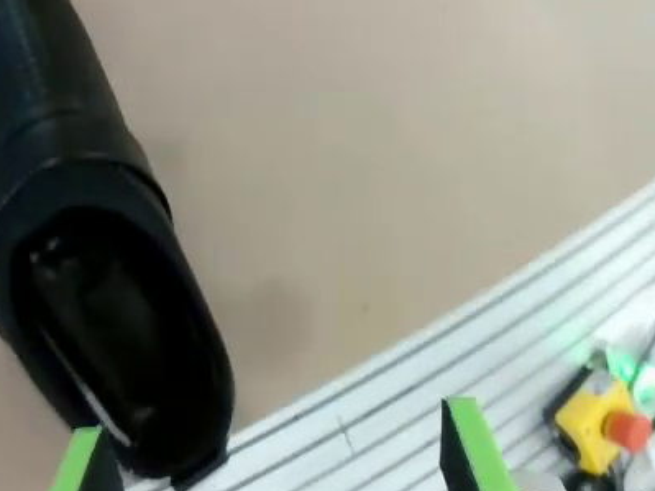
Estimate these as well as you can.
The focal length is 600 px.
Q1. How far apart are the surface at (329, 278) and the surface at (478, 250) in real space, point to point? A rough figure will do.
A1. 10 cm.

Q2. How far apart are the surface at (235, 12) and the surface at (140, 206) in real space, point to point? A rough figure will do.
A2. 15 cm.

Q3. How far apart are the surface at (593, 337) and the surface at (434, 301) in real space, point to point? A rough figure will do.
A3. 34 cm.

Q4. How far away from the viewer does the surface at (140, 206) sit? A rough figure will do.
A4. 19 cm.

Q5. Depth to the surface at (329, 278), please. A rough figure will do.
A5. 32 cm.

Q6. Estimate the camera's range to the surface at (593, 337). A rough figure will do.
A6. 60 cm.

